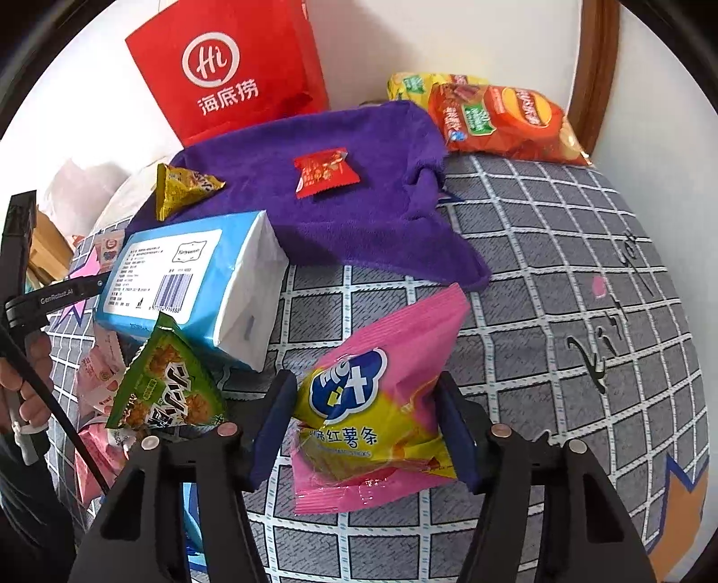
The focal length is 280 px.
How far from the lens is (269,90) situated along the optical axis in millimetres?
255

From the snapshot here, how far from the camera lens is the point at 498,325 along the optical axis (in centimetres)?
16.0

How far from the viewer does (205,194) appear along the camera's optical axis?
0.262m

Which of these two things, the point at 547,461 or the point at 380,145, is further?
the point at 380,145

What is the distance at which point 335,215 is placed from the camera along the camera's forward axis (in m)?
0.220

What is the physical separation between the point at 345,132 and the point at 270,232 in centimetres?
19.9

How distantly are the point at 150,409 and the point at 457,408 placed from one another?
0.146 meters

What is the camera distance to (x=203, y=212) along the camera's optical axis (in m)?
0.257

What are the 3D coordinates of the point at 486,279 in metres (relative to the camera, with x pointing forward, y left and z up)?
(0.172, -0.081, 0.018)

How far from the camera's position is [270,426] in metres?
0.079

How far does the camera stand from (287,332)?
0.590 ft

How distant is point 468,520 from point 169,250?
247 millimetres

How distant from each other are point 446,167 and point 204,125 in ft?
1.116

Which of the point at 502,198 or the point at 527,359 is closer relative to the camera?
the point at 527,359

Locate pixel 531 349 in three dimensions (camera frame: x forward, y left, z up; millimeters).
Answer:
(148, -104, -27)

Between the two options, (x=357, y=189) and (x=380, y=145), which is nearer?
(x=357, y=189)

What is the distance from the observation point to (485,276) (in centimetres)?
17.2

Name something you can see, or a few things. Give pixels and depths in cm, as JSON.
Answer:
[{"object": "blue-and-white soft tissue pack", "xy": [188, 273], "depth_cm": 13.8}, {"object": "blue cloud logo", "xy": [363, 380], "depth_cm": 9.6}, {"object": "green crinkled snack packet", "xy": [165, 381], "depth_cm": 10.9}, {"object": "yellow crisp bag", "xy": [413, 85], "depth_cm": 27.1}, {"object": "grey grid-patterned sheet", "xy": [560, 268], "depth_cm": 17.2}, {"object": "orange crisp bag", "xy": [502, 120], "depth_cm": 22.0}]
